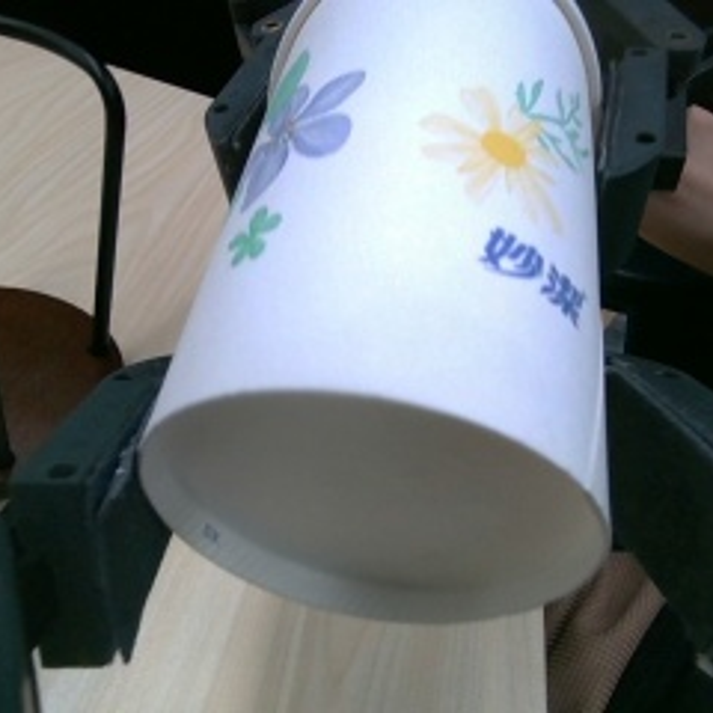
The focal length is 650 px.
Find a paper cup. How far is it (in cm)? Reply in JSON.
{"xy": [372, 453], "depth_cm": 6.4}
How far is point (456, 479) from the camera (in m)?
0.065
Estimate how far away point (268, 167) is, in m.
0.084
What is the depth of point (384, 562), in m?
0.083
